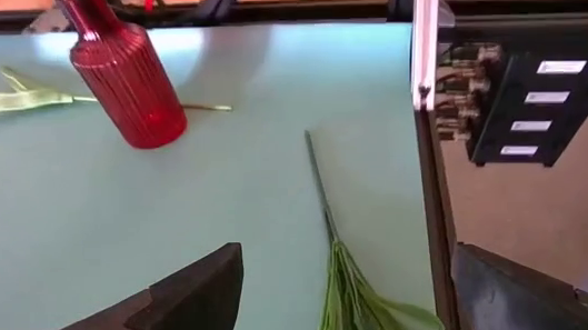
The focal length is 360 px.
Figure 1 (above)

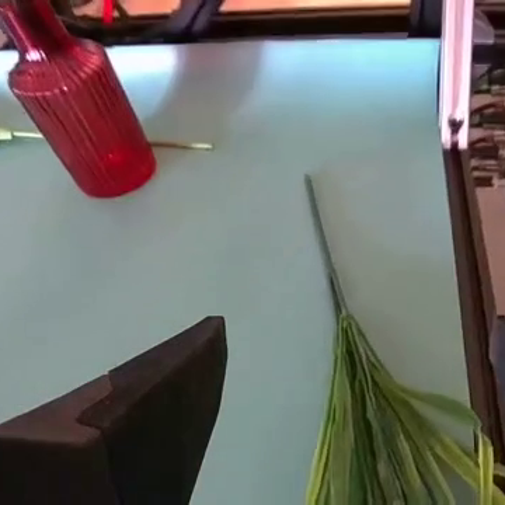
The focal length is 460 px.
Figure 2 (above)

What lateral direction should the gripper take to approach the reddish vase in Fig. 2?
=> left
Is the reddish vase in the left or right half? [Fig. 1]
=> left
